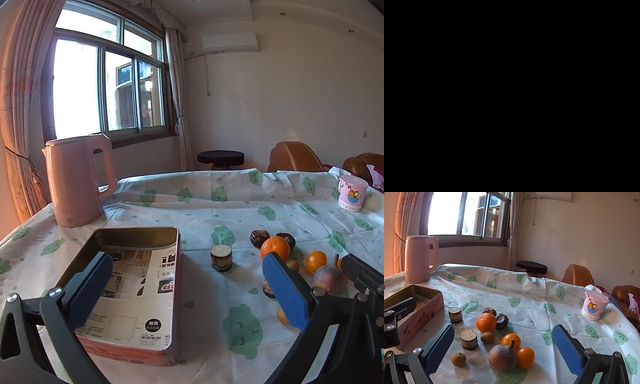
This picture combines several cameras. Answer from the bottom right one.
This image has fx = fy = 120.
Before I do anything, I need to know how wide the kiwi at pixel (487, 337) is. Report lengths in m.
Roughly 0.030 m.

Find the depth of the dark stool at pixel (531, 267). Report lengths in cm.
Somewhere near 203.0 cm.

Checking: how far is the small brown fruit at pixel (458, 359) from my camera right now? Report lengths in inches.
The camera is 6.3 in from the small brown fruit at pixel (458, 359).

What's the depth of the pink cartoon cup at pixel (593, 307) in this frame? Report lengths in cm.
Roughly 31.8 cm from the viewpoint.

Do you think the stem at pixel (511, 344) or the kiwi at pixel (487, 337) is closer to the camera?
The stem sits closer.

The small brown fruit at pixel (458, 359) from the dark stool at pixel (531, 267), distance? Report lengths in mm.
That's roughly 2030 mm.

